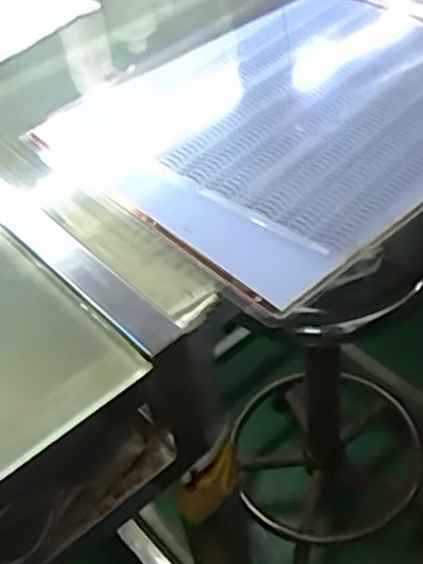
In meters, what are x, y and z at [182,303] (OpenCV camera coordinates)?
(-0.020, 0.015, 0.512)

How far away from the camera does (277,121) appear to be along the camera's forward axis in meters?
0.652

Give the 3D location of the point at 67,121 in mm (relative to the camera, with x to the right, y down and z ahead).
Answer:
(-194, -218, 976)

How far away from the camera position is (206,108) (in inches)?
48.35

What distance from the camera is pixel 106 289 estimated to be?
52.2 centimetres

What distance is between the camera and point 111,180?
3.579ft

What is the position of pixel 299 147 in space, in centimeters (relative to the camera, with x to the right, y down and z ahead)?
(7.8, -11.9, 62.3)

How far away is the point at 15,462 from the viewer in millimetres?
432

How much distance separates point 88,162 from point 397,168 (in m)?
0.571

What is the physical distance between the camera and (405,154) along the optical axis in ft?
1.971

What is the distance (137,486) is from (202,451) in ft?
0.210

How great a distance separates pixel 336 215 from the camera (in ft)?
1.814

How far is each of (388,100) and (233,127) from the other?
15.2cm

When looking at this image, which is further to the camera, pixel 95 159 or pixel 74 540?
pixel 95 159

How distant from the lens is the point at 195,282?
524 mm

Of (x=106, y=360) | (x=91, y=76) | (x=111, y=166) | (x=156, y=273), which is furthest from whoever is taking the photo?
(x=111, y=166)

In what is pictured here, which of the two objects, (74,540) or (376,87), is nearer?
(74,540)

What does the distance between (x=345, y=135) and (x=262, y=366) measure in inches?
31.60

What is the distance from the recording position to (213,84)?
1.226 meters

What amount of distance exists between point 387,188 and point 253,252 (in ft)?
2.494

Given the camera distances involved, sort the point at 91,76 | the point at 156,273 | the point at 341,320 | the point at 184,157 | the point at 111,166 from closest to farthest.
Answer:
the point at 156,273
the point at 184,157
the point at 341,320
the point at 91,76
the point at 111,166

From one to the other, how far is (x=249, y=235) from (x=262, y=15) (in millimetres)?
549
